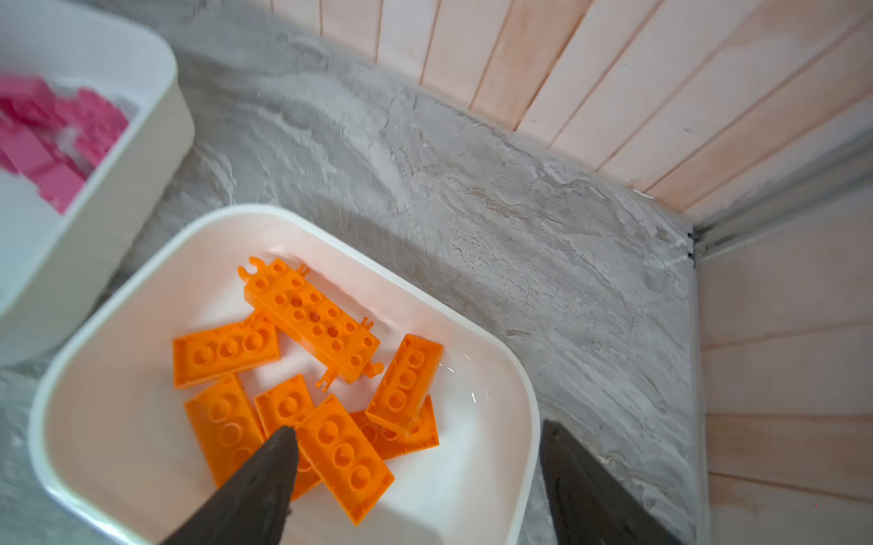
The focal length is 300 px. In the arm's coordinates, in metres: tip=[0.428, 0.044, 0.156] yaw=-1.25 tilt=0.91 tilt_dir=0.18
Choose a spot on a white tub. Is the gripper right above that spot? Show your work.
White tub: pixel (65, 42)
Where the gripper would land: (380, 427)
Gap right in the image ≈ -0.260 m
Gap up in the image ≈ 0.259 m
Image right, in the arm's axes = (cos(yaw), sin(yaw)) = (cos(-1.25), sin(-1.25)) = (0.315, -0.949)
Image up, in the arm's axes = (-sin(yaw), cos(yaw)) = (0.949, 0.315)
Move = gap right × image right + gap up × image up = -0.260 × (0.315, -0.949) + 0.259 × (0.949, 0.315) = (0.164, 0.328) m
Target = tip + move = (0.428, 0.044) + (0.164, 0.328) = (0.592, 0.372) m
Length of the move = √(0.164² + 0.328²) = 0.367 m
Lined up (within 0.02 m)? 0.367 ≥ 0.02, so no
